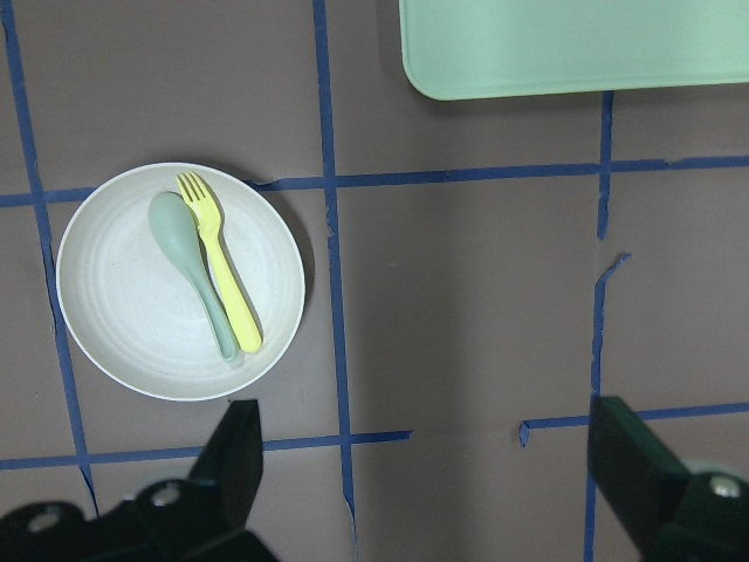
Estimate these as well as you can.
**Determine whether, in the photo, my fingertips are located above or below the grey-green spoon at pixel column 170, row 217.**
In the photo, the fingertips are below the grey-green spoon at pixel column 170, row 217.

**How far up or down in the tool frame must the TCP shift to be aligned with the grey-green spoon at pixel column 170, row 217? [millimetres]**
The gripper should go 29 millimeters up.

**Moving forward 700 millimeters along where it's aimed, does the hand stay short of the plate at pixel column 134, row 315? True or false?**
False

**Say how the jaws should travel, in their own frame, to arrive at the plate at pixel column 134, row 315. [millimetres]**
Move 231 millimeters to the left, 55 millimeters down and 295 millimeters forward.

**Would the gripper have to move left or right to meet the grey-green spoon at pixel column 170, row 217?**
Pretty sure it's left.

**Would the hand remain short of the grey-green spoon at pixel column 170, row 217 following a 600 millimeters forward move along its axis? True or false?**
False

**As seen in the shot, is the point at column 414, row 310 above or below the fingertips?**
The point at column 414, row 310 appears above the fingertips in the shot.

